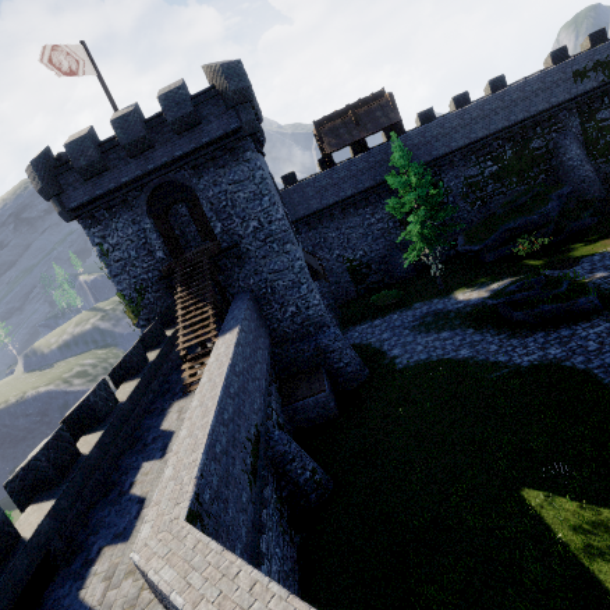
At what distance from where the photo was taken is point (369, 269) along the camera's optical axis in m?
38.1

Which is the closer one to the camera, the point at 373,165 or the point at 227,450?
the point at 227,450

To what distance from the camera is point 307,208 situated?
118 ft

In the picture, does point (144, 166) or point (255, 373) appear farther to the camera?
point (144, 166)

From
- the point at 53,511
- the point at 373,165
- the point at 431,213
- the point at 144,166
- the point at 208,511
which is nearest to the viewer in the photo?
the point at 208,511

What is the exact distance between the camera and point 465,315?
1044 inches

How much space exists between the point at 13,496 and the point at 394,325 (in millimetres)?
22720

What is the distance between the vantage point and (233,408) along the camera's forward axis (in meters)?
12.7

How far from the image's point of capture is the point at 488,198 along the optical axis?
37.0m

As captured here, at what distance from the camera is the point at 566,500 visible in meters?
13.4

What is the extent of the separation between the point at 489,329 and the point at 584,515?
1201 centimetres

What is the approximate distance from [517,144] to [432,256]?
13.2 m

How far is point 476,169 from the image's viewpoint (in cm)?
3627

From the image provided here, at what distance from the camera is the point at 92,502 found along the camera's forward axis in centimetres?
1130

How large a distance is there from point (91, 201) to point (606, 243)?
29.3m

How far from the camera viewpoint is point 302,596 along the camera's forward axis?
13572 millimetres

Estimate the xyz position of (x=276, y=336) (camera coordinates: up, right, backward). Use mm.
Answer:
(-1712, -1653, -24424)

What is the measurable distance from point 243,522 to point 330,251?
29.2 metres

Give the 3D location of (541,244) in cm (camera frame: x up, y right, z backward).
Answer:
(386, 1482, -2989)

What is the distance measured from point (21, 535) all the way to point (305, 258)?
2088 centimetres

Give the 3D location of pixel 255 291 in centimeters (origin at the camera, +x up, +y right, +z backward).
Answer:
(71, -272, -2364)

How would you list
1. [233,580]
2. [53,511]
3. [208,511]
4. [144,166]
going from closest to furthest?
1. [233,580]
2. [208,511]
3. [53,511]
4. [144,166]

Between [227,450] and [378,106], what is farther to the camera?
[378,106]
